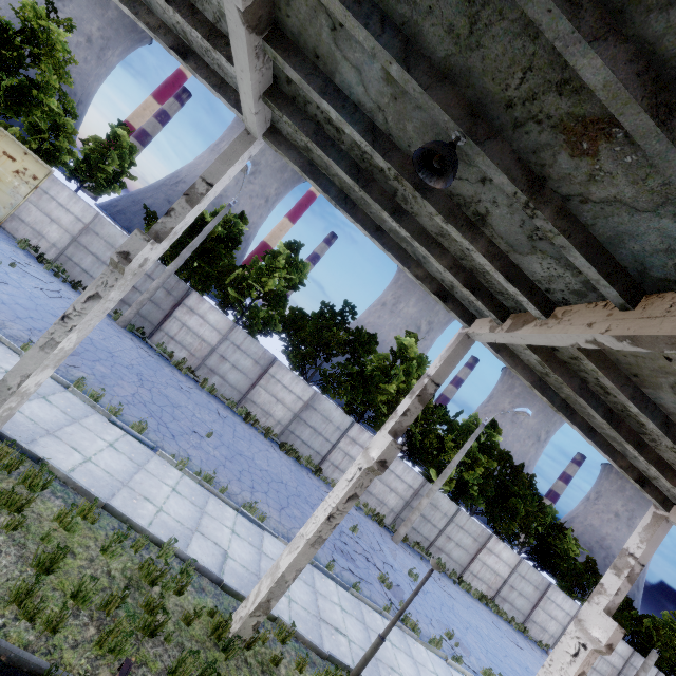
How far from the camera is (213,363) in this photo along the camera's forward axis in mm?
19125

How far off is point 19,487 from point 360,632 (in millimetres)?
9221

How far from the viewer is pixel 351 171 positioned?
5715mm

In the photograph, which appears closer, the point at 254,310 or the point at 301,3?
the point at 301,3

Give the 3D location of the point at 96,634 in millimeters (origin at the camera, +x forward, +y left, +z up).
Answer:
(4926, 3517, -4318)

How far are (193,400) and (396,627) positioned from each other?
39.0 ft

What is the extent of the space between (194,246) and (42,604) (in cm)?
1607

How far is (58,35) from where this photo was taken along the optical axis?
69.7 ft

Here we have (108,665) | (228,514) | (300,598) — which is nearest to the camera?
(108,665)

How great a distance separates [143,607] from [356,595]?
762cm

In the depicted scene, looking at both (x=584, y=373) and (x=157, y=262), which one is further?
(x=157, y=262)

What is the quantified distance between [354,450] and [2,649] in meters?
17.6

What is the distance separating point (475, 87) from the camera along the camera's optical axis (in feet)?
11.4

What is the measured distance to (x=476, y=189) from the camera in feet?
14.8

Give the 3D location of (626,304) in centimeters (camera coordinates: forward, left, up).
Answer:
(405, -347, 40)

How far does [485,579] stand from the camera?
73.3 ft

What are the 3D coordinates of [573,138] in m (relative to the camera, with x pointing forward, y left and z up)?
(3.26, -2.27, 1.92)

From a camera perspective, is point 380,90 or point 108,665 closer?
point 380,90

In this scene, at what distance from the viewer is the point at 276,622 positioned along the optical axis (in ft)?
24.9

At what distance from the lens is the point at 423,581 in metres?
7.61

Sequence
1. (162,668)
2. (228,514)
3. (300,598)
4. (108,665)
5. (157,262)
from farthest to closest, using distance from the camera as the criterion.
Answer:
(157,262), (228,514), (300,598), (162,668), (108,665)

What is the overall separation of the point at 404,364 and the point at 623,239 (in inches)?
826

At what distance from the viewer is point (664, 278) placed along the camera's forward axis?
379 centimetres
